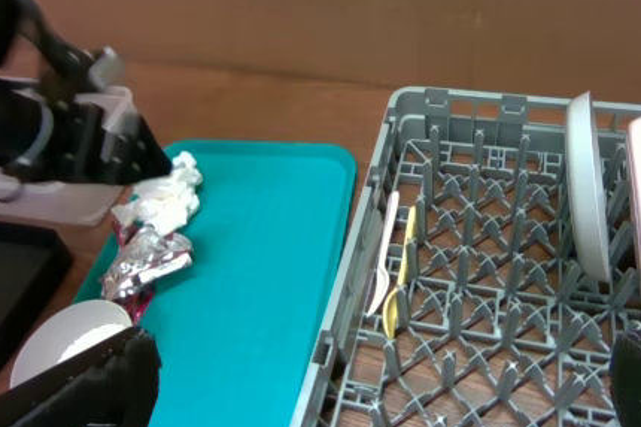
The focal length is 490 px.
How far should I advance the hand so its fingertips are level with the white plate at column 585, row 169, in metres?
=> The white plate at column 585, row 169: 0.287m.
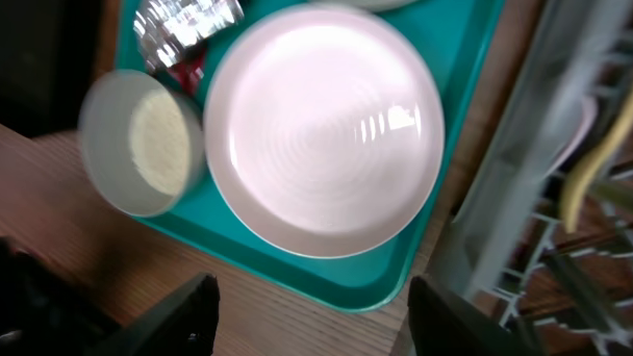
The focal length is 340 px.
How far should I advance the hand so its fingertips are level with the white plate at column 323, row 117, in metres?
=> The white plate at column 323, row 117: 0.185m.
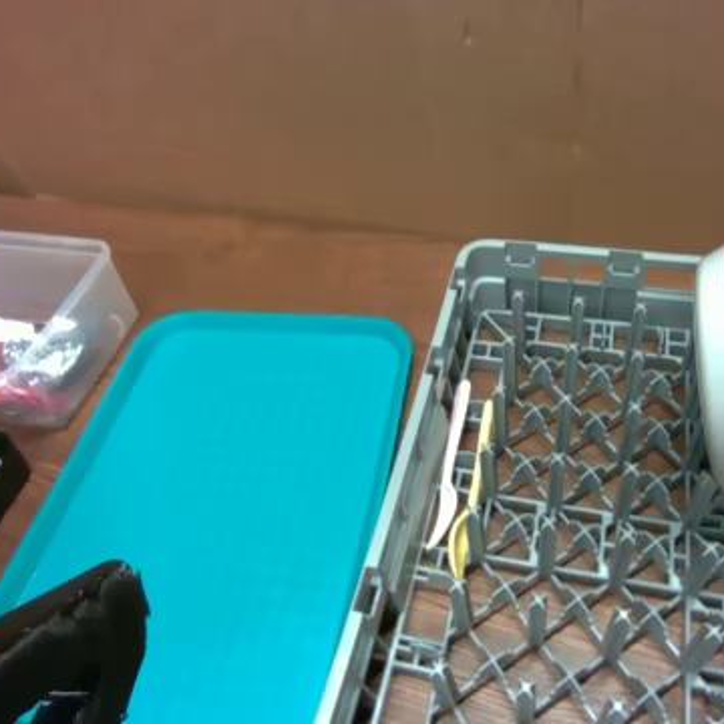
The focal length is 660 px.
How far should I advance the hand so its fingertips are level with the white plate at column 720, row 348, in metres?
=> The white plate at column 720, row 348: 0.289m.
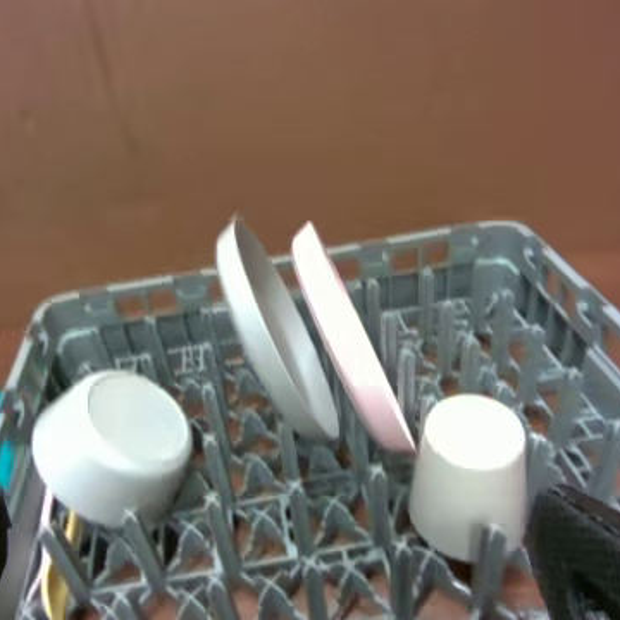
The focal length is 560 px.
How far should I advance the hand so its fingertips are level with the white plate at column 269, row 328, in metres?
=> The white plate at column 269, row 328: 0.243m.
